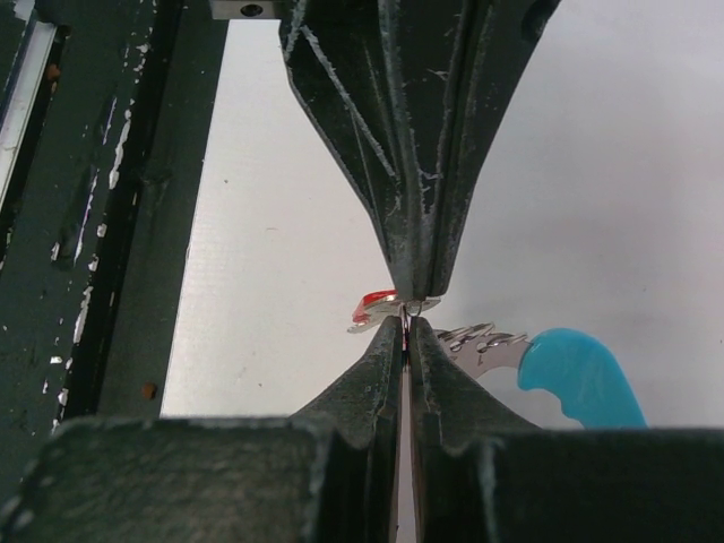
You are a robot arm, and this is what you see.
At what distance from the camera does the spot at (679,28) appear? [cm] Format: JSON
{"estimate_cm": 33.9}
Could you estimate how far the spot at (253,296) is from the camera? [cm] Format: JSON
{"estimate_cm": 25.3}
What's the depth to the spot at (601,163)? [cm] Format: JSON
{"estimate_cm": 29.6}
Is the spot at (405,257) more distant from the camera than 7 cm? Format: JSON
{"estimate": true}
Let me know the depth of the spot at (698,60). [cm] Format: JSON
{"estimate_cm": 33.1}
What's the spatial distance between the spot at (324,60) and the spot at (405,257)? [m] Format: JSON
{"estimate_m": 0.056}
